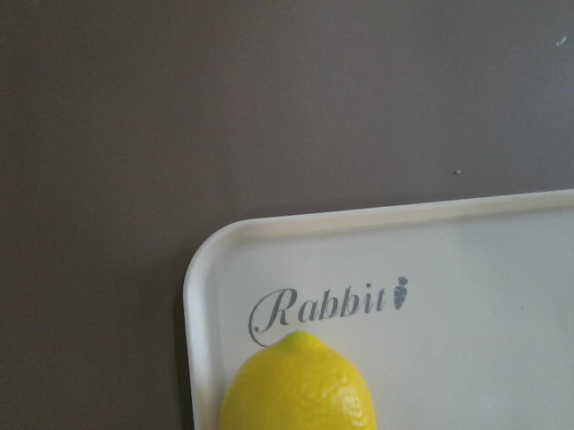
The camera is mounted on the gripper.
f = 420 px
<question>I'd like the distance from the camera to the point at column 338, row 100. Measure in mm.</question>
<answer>The point at column 338, row 100 sits 241 mm from the camera.</answer>
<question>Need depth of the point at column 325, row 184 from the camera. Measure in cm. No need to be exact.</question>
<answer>The point at column 325, row 184 has a depth from the camera of 23 cm.</answer>
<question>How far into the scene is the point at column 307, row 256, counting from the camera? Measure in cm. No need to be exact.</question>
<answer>The camera is separated from the point at column 307, row 256 by 22 cm.</answer>
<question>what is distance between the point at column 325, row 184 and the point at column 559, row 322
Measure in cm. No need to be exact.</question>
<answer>The distance separating the point at column 325, row 184 and the point at column 559, row 322 is roughly 16 cm.</answer>
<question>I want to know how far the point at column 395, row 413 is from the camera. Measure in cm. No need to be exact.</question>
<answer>In this image, the depth of the point at column 395, row 413 is roughly 22 cm.</answer>
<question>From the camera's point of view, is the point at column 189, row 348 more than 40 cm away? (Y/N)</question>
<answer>N.</answer>
